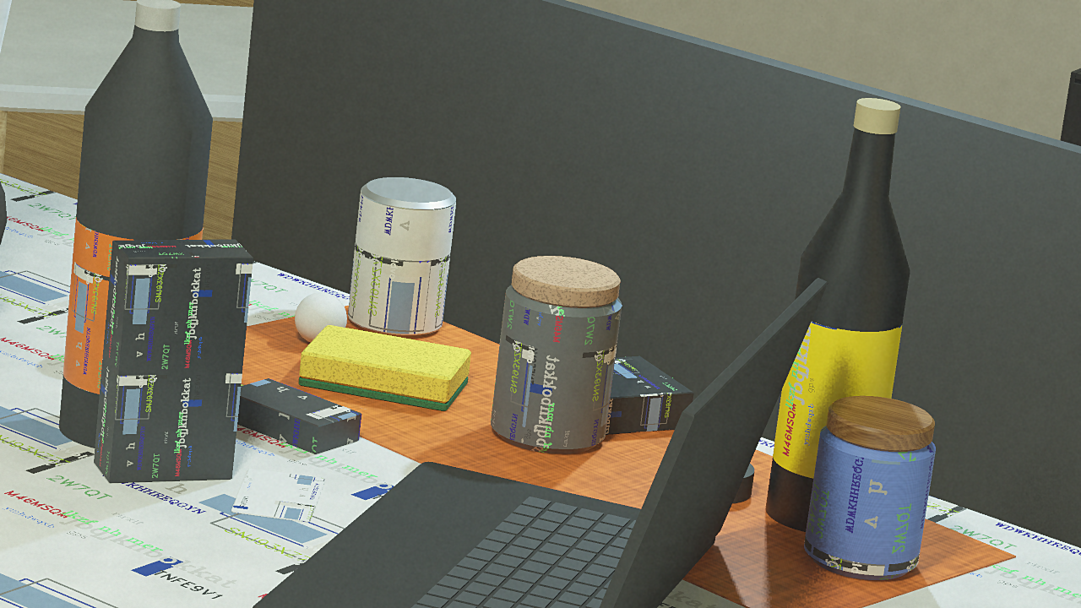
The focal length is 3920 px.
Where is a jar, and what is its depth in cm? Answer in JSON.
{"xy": [871, 488], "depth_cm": 262.1}
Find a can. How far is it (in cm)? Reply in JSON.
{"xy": [401, 257], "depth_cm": 300.0}
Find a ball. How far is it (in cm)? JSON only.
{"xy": [318, 314], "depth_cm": 296.5}
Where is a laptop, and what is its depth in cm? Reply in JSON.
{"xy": [554, 532], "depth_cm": 263.2}
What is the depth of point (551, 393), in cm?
279.4
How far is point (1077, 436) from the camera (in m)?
3.14
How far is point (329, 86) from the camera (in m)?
3.54
